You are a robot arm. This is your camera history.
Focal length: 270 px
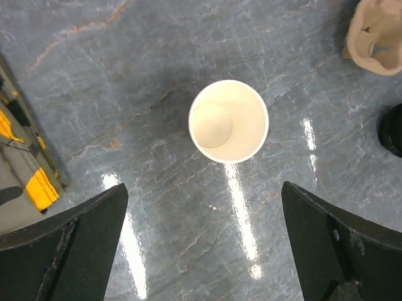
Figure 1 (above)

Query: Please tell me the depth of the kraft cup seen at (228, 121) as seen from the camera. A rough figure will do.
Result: 381 millimeters
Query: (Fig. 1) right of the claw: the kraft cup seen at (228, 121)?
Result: yep
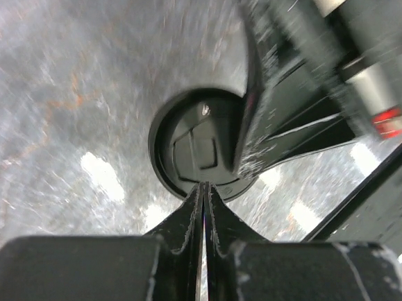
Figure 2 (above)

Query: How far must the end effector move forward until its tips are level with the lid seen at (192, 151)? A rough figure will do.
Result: 37 millimeters
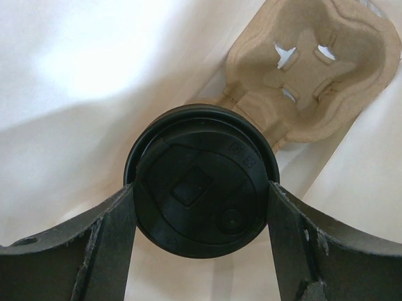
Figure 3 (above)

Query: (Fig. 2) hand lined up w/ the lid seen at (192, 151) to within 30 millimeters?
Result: yep
